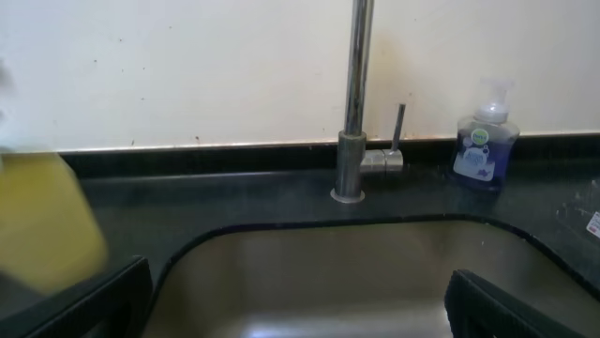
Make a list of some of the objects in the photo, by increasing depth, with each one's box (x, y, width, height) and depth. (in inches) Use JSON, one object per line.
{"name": "stainless steel sink", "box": [143, 222, 457, 116], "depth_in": 15.3}
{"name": "metal faucet", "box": [331, 0, 74, 203], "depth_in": 15.8}

